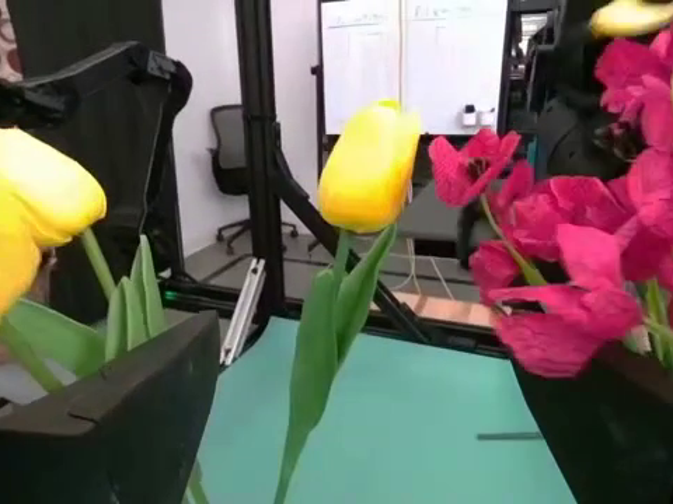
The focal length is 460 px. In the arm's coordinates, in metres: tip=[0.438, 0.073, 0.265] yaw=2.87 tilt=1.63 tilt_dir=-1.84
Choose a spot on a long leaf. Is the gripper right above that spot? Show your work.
Long leaf: at (314, 368)
Going straight down, the gripper lands: below the picture
Error right in the picture: about -0.016 m
Error up in the picture: about 0.051 m
Picture right, in the arm's axes = (cos(yaw), sin(yaw)) = (cos(2.87), sin(2.87)) = (-0.963, 0.268)
Picture up, in the arm's axes = (-sin(yaw), cos(yaw)) = (-0.268, -0.963)
Move = error right * picture right + error up * picture up = -0.016 * (-0.963, 0.268) + 0.051 * (-0.268, -0.963) = (0.002, -0.053) m
New position = tip + move = (0.438, 0.073) + (0.002, -0.053) = (0.440, 0.020) m
Length of the move = sqrt(0.002^2 + (-0.053)^2) = 0.053 m
Lined up (within 0.02 m)? 0.053 >= 0.02, so no
